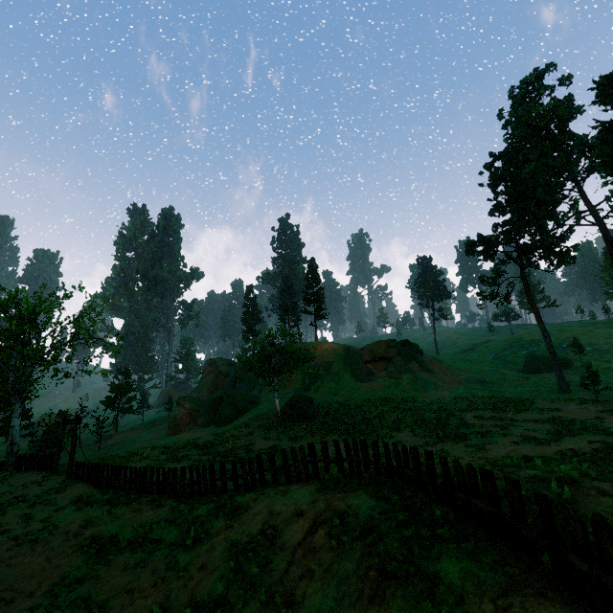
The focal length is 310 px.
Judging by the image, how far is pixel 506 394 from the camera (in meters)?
34.1

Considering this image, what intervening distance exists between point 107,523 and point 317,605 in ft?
39.2

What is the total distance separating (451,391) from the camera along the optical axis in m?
37.1

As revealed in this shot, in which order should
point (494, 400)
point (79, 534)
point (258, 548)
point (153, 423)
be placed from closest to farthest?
point (258, 548) → point (79, 534) → point (494, 400) → point (153, 423)

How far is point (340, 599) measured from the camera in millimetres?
5723

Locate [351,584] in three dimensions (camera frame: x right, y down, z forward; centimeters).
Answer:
(86, 527, 580)

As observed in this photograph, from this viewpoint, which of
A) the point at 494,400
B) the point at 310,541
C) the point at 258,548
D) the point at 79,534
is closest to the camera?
the point at 310,541

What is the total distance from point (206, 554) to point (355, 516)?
220 inches

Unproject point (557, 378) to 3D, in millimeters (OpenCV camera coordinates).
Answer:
(26327, 7572, 32094)

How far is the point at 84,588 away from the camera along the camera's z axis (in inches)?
397

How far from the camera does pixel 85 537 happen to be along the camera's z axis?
12.6 m

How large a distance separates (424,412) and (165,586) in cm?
2574

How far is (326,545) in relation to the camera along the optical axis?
23.2 ft

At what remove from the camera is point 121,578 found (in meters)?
10.2

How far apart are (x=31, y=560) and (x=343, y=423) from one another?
74.5 feet

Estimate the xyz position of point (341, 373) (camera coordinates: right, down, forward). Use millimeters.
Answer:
(5176, 9855, 45375)

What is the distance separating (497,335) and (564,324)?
1377 cm

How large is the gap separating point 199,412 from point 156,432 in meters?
10.1

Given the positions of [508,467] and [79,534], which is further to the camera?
[79,534]

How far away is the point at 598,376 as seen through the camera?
86.4 ft

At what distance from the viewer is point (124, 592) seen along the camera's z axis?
9570mm

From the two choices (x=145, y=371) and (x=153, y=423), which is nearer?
(x=153, y=423)

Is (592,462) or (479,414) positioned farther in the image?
(479,414)
